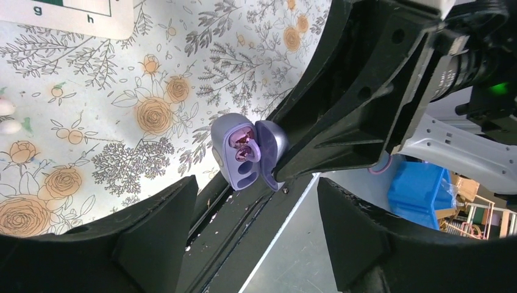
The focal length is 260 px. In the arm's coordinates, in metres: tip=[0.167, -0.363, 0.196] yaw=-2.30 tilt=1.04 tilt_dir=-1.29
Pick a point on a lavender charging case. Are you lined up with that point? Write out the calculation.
Lavender charging case: pixel (241, 172)
Where the gripper would land if lowered vertically: (143, 159)
Gap right in the picture ≈ 0.023 m
Gap up in the picture ≈ -0.001 m
Picture right, in the arm's axes = (cos(yaw), sin(yaw)) = (cos(-2.30), sin(-2.30)) = (-0.666, -0.746)
Picture up, in the arm's axes = (-sin(yaw), cos(yaw)) = (0.746, -0.666)
Move = gap right × picture right + gap up × picture up = 0.023 × (-0.666, -0.746) + (-0.001) × (0.746, -0.666) = (-0.016, -0.016) m
Target = tip + move = (0.167, -0.363) + (-0.016, -0.016) = (0.151, -0.379) m
Length of the move = √((-0.016)² + (-0.016)²) = 0.023 m
Lined up (within 0.02 m)? 0.023 ≥ 0.02, so no
